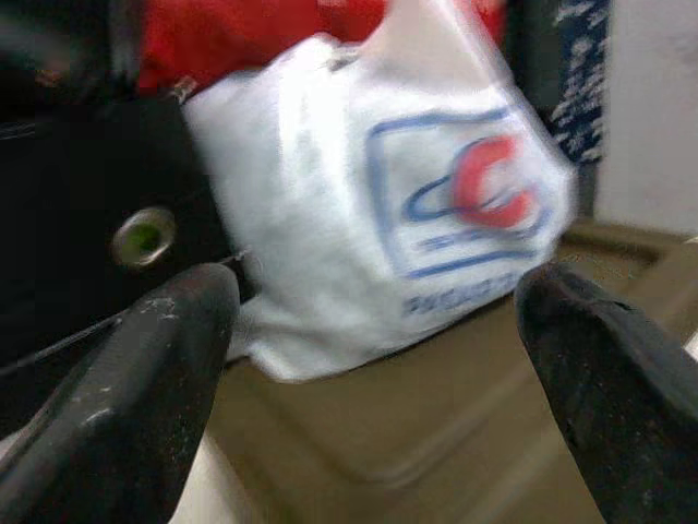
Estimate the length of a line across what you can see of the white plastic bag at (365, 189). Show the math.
Actual size ≈ 23.7 cm
Opposite edges: (297, 45), (433, 332)
Apparent size = √((433 − 297)² + (332 − 45)²) = 318 px
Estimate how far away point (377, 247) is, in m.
0.278
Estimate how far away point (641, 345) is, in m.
0.063
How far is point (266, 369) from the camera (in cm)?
30.3
